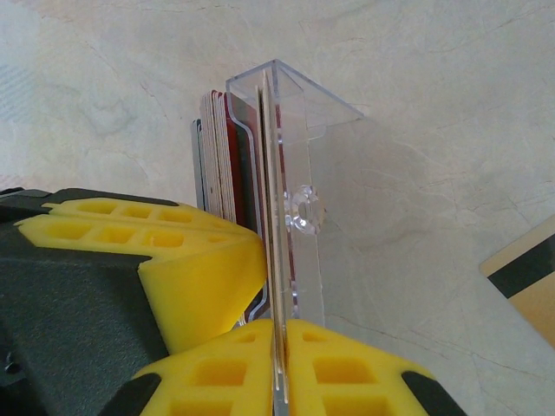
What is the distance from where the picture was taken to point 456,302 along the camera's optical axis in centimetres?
17.4

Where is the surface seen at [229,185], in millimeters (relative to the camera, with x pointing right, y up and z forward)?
(-16, 9, 124)

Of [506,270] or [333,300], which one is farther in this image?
[333,300]

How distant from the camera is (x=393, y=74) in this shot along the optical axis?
186 mm

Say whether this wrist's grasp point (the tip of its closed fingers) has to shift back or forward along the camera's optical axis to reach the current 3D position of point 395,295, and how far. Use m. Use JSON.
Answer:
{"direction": "forward", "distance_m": 0.097}

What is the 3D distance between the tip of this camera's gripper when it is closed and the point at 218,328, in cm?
1.7

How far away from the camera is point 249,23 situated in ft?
0.770

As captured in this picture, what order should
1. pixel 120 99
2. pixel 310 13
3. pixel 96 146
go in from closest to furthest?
pixel 310 13 → pixel 120 99 → pixel 96 146

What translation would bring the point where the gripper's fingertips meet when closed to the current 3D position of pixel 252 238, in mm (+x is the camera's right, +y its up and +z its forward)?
(-8, 26, 9)

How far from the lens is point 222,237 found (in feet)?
0.323

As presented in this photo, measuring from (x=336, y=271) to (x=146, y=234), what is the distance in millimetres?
141

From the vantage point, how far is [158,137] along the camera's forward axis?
28.9 centimetres

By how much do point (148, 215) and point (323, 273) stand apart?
0.131m

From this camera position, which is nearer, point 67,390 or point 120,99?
point 67,390

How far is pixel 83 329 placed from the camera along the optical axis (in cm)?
7.7

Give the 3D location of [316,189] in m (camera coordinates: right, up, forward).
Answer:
(0.027, 0.012, 0.214)

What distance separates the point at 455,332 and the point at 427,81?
0.430 ft

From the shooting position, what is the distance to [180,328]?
0.083 metres

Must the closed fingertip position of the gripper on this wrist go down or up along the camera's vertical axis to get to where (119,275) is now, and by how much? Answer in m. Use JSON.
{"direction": "up", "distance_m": 0.020}

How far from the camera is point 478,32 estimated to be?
0.537 feet

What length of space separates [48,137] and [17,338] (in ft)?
1.290

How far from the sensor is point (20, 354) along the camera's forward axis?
0.250ft

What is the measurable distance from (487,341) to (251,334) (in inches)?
5.72

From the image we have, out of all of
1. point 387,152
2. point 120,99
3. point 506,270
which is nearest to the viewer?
point 506,270

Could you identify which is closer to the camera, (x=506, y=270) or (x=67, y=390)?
(x=67, y=390)

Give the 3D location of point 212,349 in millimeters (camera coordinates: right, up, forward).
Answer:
(-13, -30, 73)

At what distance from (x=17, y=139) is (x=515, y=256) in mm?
532
